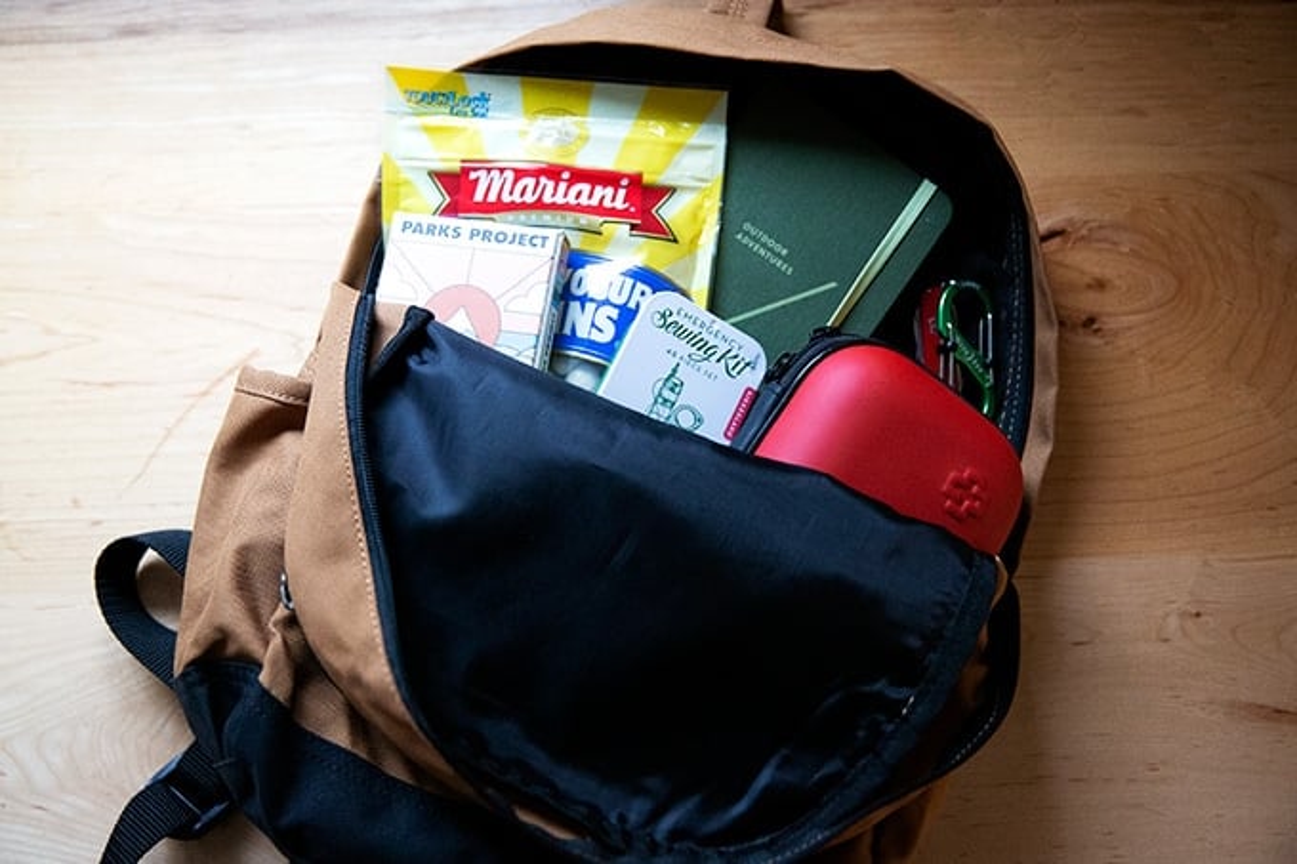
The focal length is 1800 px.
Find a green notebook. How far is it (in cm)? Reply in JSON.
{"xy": [815, 222], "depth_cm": 91.3}
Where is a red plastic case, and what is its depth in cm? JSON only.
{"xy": [889, 439], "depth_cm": 83.4}
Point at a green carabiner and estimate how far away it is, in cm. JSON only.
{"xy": [962, 344], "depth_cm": 90.2}
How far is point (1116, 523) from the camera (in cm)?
94.0
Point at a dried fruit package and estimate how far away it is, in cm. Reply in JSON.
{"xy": [569, 182], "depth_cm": 92.0}
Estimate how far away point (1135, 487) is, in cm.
94.2
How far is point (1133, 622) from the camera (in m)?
0.933
